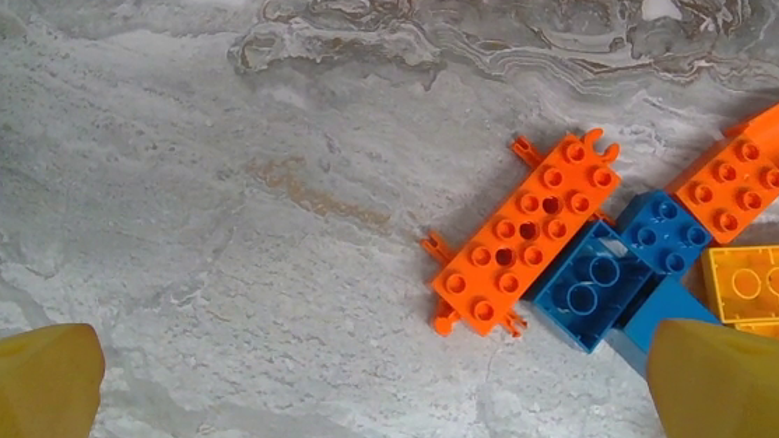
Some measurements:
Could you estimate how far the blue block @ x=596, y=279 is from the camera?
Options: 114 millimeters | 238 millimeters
238 millimeters
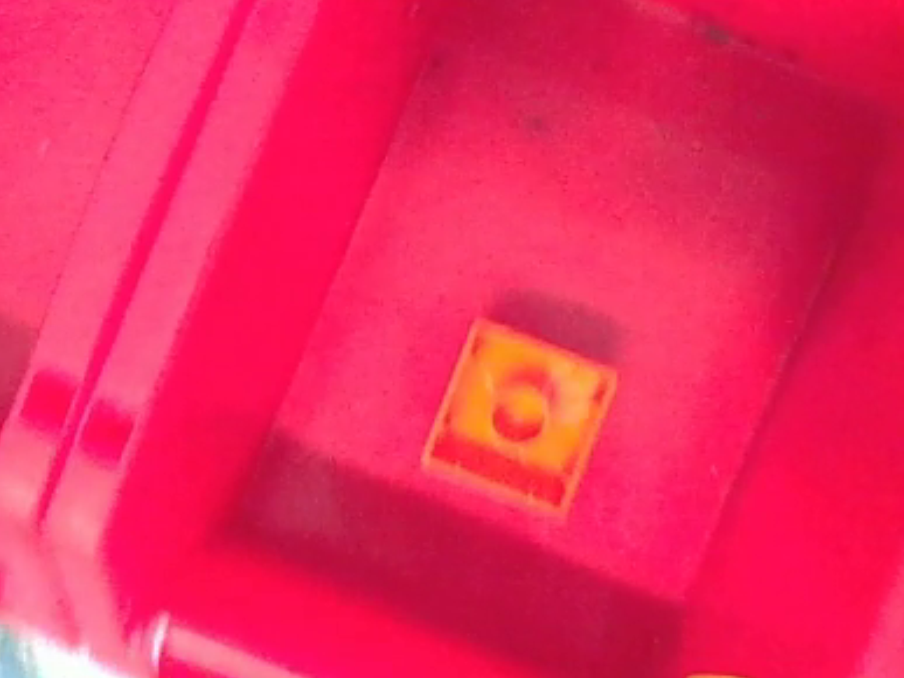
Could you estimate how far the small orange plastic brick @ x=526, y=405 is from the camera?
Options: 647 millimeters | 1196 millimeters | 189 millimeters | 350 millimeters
189 millimeters
